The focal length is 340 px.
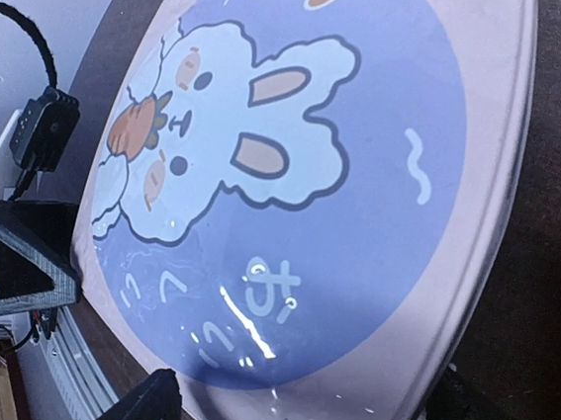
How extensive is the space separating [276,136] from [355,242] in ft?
0.12

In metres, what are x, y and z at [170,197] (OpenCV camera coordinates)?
(-0.039, -0.005, 0.115)

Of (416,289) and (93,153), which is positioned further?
(93,153)

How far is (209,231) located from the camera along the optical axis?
0.10 metres

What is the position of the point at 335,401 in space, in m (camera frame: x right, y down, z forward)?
(0.013, 0.048, 0.074)

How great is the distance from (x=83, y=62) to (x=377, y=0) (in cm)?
55.3

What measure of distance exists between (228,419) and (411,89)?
10.8 cm

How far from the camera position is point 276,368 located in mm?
83

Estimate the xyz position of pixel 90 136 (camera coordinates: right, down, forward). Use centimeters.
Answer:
(-22.8, -8.7, 35.3)

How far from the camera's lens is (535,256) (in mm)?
97

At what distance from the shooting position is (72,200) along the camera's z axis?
0.36 metres

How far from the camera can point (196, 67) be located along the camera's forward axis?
122 mm

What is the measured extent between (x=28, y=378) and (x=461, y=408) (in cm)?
70.5

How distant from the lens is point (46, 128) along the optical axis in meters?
0.17

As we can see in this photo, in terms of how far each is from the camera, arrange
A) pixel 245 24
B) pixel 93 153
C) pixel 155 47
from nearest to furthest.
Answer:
pixel 245 24
pixel 155 47
pixel 93 153

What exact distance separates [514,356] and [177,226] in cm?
13.1

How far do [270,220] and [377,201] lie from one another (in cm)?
2.9

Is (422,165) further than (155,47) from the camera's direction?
No

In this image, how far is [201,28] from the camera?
0.13 metres

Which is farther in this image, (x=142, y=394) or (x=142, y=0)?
(x=142, y=0)

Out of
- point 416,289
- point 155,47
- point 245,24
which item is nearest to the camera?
point 416,289

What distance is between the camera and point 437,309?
6.5cm

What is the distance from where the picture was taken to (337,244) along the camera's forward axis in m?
0.08
